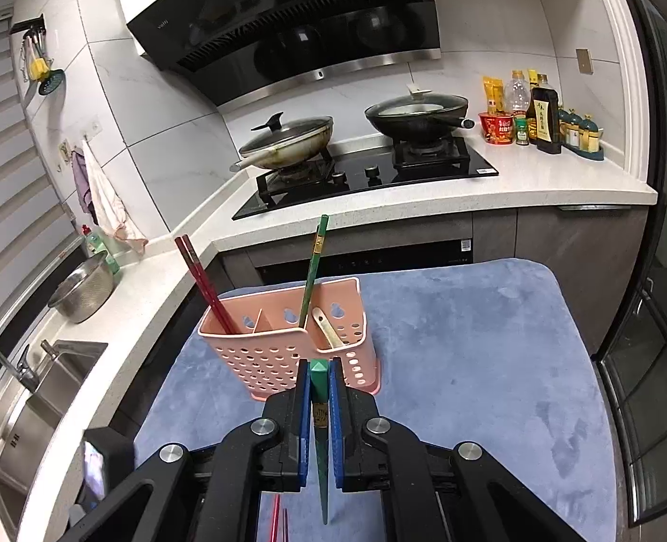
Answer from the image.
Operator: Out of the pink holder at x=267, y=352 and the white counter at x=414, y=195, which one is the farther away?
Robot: The white counter
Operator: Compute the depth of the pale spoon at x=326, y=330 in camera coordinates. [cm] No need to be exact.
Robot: About 34 centimetres
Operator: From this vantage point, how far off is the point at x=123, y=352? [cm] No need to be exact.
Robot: About 46 centimetres
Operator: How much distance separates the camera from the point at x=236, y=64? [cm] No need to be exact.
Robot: About 83 centimetres
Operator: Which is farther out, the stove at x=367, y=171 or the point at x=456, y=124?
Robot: The stove at x=367, y=171
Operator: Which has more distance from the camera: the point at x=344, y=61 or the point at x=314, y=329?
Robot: The point at x=344, y=61
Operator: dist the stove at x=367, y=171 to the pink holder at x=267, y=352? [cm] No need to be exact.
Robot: About 59 centimetres
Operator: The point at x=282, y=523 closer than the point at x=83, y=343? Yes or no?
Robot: Yes
